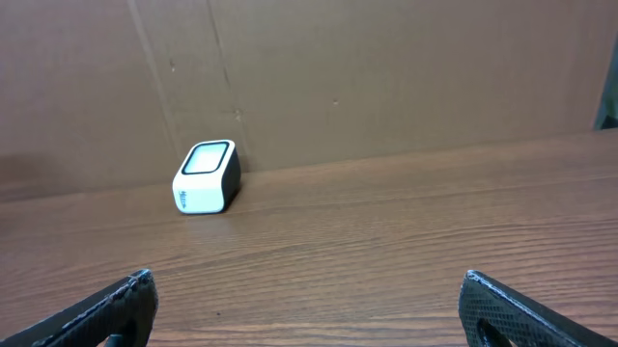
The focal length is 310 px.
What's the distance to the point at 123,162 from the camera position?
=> Roughly 0.677 meters from the viewpoint.
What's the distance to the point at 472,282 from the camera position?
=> Roughly 0.088 meters from the viewpoint.
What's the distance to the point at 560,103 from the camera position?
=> Roughly 0.565 meters from the viewpoint.
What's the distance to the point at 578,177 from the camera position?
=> Roughly 0.445 meters from the viewpoint.
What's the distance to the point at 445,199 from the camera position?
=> Roughly 0.451 meters from the viewpoint.
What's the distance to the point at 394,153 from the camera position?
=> Roughly 0.625 meters from the viewpoint.
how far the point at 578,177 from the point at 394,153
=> About 0.284 meters.
